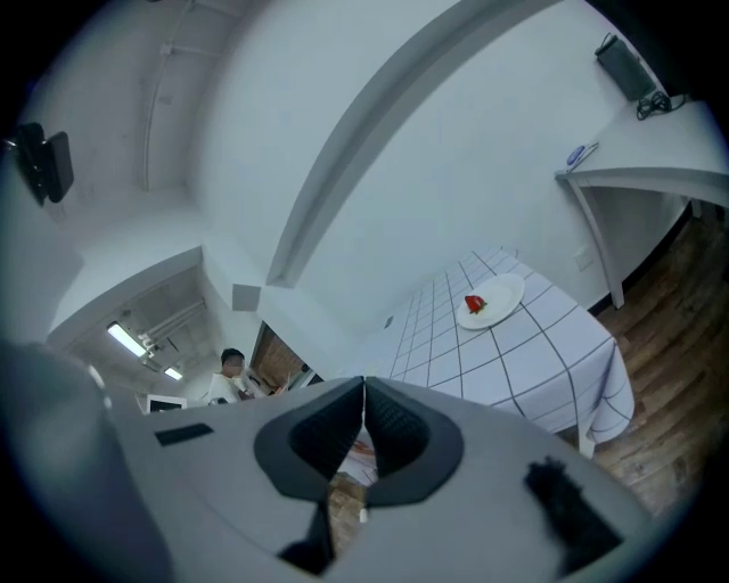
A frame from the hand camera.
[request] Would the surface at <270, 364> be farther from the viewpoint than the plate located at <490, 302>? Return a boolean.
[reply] true
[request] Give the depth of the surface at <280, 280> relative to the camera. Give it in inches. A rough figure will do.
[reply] 46 inches
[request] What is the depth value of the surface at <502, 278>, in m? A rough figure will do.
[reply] 0.32 metres
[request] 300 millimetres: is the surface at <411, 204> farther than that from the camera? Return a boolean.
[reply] true
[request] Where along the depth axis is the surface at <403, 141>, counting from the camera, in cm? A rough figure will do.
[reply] 55 centimetres
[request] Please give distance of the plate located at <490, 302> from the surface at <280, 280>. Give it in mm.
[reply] 1239 millimetres
